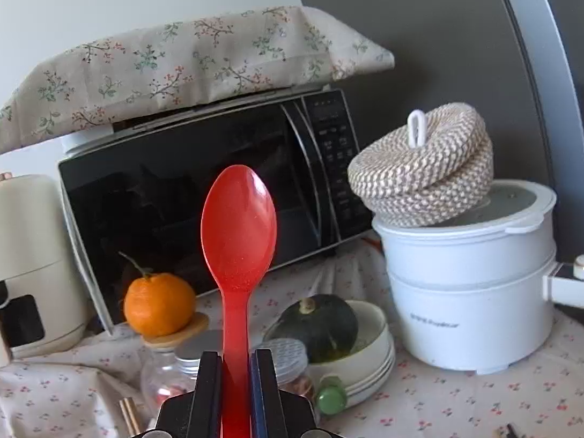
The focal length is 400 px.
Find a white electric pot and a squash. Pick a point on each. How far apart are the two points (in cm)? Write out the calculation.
White electric pot: at (477, 282), depth ≈ 34.8 cm
Squash: at (322, 321), depth ≈ 43.5 cm
Difference across the image ≈ 15.4 cm
Depth difference = 43.5 - 34.8 = 8.7 cm
Total distance = √(difference across the image² + depth difference²) = √(15.4² + 8.7²) = 17.7 cm
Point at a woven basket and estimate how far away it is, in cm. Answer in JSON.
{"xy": [429, 171], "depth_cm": 33.4}
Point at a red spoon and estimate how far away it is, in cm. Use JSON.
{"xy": [238, 215], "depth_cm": 14.0}
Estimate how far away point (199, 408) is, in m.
0.09
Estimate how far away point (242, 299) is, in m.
0.13
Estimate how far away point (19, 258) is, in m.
0.54
